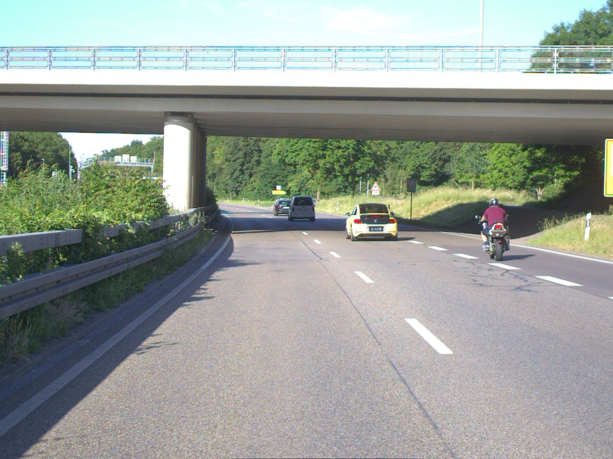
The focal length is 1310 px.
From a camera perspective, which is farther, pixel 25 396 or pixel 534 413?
pixel 25 396

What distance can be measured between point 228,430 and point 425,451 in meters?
1.41

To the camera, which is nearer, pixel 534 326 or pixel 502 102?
pixel 534 326

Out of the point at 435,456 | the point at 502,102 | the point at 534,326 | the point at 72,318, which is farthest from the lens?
the point at 502,102

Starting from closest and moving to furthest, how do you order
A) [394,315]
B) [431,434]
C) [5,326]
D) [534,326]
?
[431,434], [5,326], [534,326], [394,315]

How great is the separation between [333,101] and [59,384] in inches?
1751

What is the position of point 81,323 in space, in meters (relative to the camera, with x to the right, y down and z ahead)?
(-2.56, 1.06, 14.97)

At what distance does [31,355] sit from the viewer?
1209cm

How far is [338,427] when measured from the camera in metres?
8.81

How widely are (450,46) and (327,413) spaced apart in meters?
41.9

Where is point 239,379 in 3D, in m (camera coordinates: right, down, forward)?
(-0.58, 1.28, 11.26)

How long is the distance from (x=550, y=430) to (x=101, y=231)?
10538 millimetres

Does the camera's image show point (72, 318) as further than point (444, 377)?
Yes

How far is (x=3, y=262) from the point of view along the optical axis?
13744mm

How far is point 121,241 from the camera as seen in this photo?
2050 cm

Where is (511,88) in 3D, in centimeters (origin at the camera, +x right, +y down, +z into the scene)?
(781, -536, 5000)

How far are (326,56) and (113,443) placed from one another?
44.6m

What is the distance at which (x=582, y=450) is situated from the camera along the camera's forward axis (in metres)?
8.07

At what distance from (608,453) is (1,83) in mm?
54298

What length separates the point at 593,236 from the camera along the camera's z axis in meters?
41.6

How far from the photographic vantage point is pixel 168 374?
37.9ft

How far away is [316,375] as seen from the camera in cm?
1148

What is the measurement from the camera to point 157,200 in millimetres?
28488
